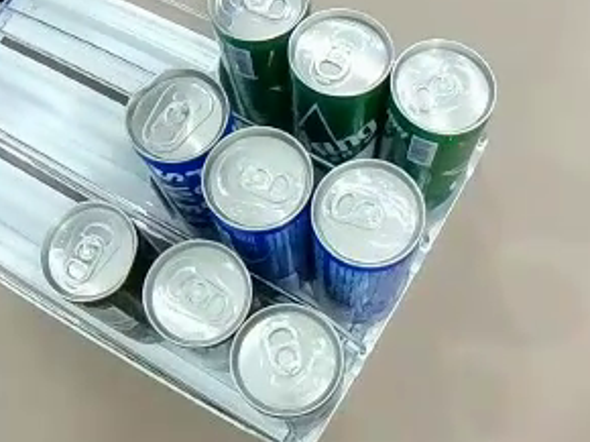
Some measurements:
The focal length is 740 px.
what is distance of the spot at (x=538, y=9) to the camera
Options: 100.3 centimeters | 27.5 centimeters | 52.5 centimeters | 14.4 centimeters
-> 52.5 centimeters
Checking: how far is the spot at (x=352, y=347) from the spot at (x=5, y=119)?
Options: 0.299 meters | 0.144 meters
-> 0.299 meters
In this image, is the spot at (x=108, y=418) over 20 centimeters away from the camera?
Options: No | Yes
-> Yes
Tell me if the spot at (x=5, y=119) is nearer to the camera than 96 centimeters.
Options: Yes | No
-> Yes
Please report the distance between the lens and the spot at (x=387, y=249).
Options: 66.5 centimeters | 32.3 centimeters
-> 32.3 centimeters
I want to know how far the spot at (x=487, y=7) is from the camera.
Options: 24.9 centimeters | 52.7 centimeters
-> 52.7 centimeters
